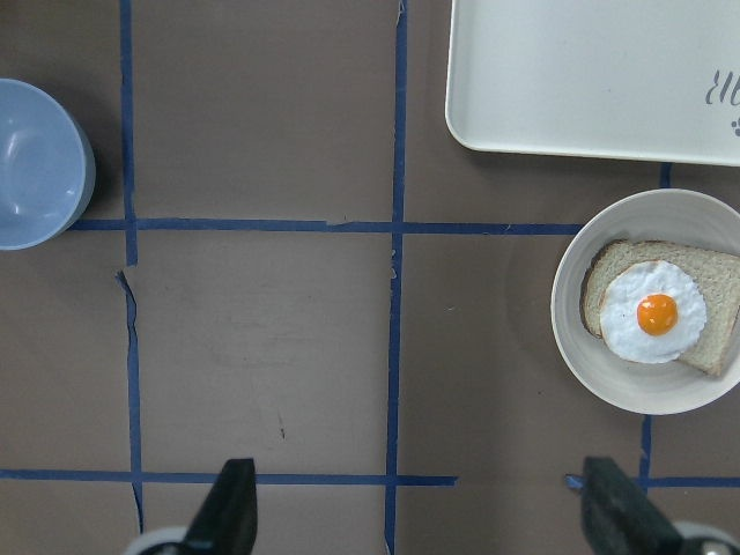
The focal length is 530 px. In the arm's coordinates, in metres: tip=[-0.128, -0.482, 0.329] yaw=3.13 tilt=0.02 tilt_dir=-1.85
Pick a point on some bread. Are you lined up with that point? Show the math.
Bread: pixel (715, 271)
Going straight down, the gripper lands at: (385, 308)
Gap right in the picture ≈ 0.292 m
Gap up in the picture ≈ 0.035 m
Picture right, in the arm's axes = (cos(yaw), sin(yaw)) = (cos(3.13), sin(3.13)) = (-1.000, 0.012)
Picture up, in the arm's axes = (-sin(yaw), cos(yaw)) = (-0.012, -1.000)
Move = gap right * picture right + gap up * picture up = 0.292 * (-1.000, 0.012) + 0.035 * (-0.012, -1.000) = (-0.292, -0.031) m
New position = tip + move = (-0.128, -0.482) + (-0.292, -0.031) = (-0.420, -0.513) m
Distance to move = sqrt((-0.292)^2 + (-0.031)^2) = 0.294 m
Lined up (within 0.02 m)? 0.294 >= 0.02, so no
